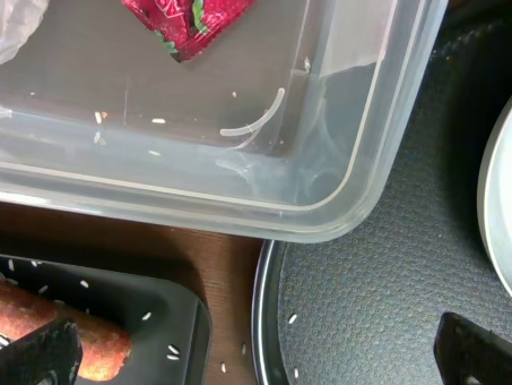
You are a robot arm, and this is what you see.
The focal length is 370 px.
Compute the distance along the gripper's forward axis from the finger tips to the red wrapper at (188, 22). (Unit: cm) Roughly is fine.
11
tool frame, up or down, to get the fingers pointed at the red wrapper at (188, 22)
up
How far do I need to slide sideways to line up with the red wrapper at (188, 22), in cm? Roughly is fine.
left: 3
